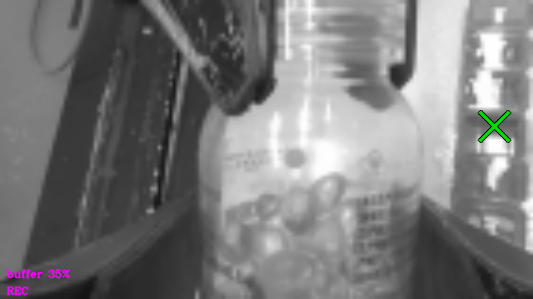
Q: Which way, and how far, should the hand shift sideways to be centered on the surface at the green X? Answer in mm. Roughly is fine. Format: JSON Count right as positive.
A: {"right_mm": 120}
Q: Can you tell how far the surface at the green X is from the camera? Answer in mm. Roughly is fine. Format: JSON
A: {"answer_mm": 275}
